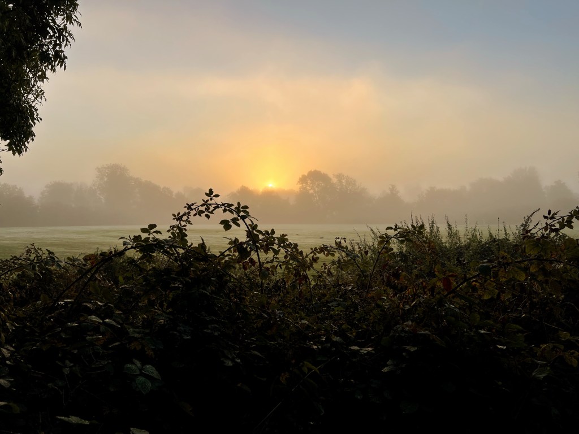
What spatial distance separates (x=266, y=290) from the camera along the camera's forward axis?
401cm

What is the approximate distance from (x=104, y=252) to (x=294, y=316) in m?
1.37

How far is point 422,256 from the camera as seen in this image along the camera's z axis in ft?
21.9

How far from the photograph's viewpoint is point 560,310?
2.69m

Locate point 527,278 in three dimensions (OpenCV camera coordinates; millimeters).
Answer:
(1772, 461, 2961)

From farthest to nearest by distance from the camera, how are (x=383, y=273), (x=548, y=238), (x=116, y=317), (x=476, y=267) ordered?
(x=383, y=273) → (x=548, y=238) → (x=476, y=267) → (x=116, y=317)

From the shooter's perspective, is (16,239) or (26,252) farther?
(16,239)

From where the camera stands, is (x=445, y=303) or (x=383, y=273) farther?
(x=383, y=273)

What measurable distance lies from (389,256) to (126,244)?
7.51ft

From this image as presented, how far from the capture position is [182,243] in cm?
280

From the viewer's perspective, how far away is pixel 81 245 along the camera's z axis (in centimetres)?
2639

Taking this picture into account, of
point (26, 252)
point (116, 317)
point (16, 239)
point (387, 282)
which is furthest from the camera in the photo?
point (16, 239)

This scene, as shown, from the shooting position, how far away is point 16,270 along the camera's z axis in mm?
3064

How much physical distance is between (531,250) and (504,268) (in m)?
0.22

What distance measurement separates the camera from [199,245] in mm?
2746

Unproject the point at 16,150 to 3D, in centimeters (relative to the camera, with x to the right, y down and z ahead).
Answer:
(-813, -199, 1181)

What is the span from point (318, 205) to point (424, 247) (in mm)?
73489

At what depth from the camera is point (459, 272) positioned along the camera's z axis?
3.31 meters

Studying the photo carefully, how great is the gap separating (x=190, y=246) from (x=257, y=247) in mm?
480

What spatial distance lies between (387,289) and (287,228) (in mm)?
51158

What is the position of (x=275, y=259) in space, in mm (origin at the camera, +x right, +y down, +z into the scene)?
(-145, 430, 4004)

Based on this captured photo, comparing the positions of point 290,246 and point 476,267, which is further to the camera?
point 290,246

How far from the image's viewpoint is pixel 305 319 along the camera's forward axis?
291 cm
